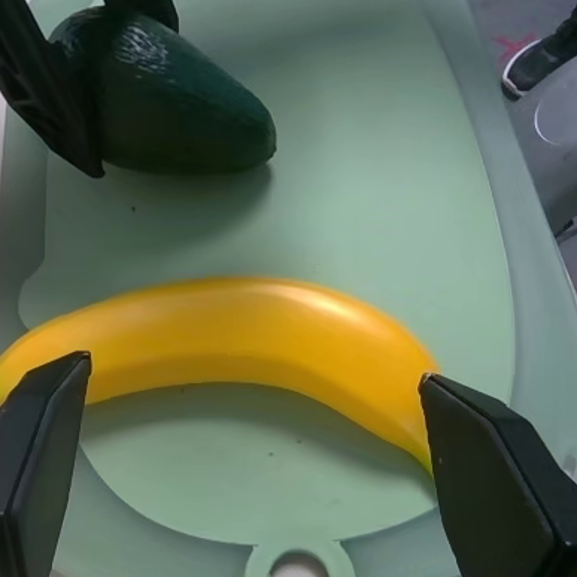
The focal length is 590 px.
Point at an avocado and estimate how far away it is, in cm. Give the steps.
Position in the image: (173, 115)
Opposite edges: (57, 28), (233, 171)
Span in pixels = sqrt((233 - 57)^2 + (171 - 28)^2) = 227 px
Physical span ≈ 8.2 cm
Distance from the camera = focal length * physical span / span in pixels = 590 * 8.2 / 227 = 21.3 cm
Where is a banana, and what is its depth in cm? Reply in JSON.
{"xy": [300, 336], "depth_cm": 17.4}
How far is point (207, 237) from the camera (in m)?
0.23
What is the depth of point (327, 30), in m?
0.26
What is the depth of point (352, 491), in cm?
18.0
